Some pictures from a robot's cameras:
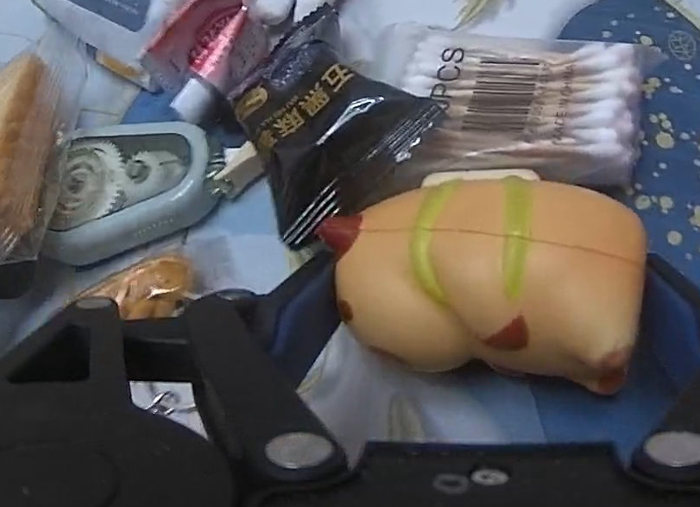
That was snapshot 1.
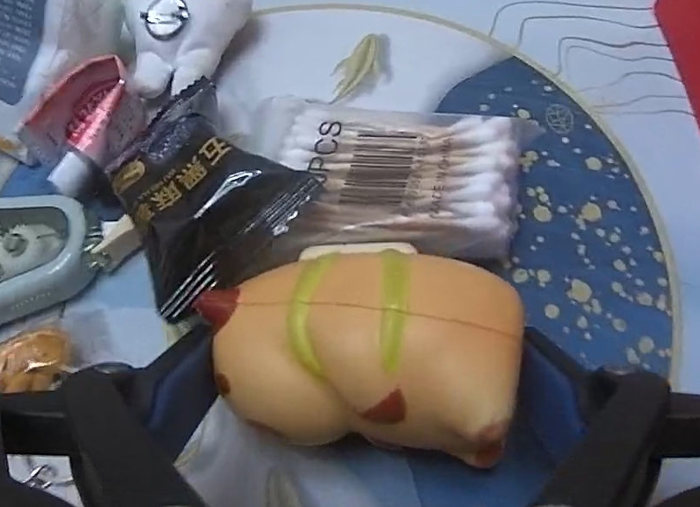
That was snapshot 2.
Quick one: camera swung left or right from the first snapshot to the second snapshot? right
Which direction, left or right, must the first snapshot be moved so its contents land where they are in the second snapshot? left
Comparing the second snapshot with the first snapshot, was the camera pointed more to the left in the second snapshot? no
